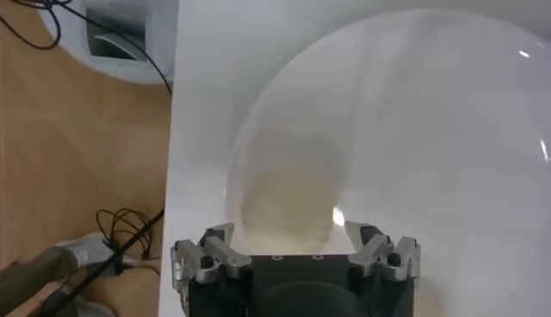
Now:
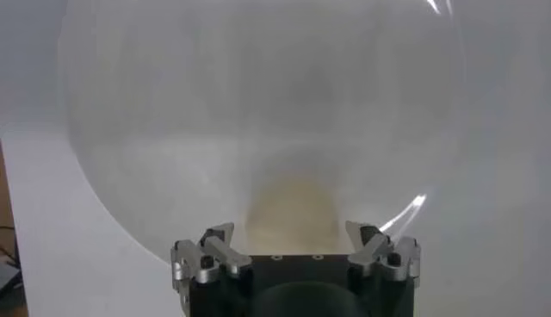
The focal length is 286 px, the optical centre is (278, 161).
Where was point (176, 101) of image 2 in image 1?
[310, 192]
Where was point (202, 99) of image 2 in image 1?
[334, 194]
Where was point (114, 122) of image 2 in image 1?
[257, 205]
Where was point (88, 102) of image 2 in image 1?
[241, 188]
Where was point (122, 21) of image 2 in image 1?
[282, 125]
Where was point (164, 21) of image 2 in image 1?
[315, 126]
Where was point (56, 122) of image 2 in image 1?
[208, 193]
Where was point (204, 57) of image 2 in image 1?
[343, 158]
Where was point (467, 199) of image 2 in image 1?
out of view
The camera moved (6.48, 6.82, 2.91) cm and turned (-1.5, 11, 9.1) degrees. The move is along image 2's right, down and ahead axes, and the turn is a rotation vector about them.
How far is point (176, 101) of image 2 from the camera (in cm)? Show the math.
In image 1: (310, 192)
Lens distortion: small
With the camera's turn undone = (310, 192) rotated by (1.5, -11, -9.1) degrees = (259, 183)
Shift in x = 259 - 176 = 83 px
Pixels from centre = 259 - 278 = -19 px
Depth = (focal length * move right - pixels from centre * move ahead) / shift = (286 * 6.48 - (-19) * 2.91) / 83 = (1853.28 - (-55.29)) / 83 = 1908.57 / 83 = 23.0 cm
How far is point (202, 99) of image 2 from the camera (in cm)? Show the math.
In image 1: (334, 194)
Lens distortion: small
With the camera's turn undone = (334, 194) rotated by (1.5, -11, -9.1) degrees = (282, 181)
Shift in y = 181 - 99 = 82 px
Pixels from centre = 181 - 161 = 20 px
Depth = (focal length * move down - pixels from centre * move ahead) / shift = (286 * 6.82 - 20 * 2.91) / 82 = (1950.52 - 58.2) / 82 = 1892.32 / 82 = 23.1 cm
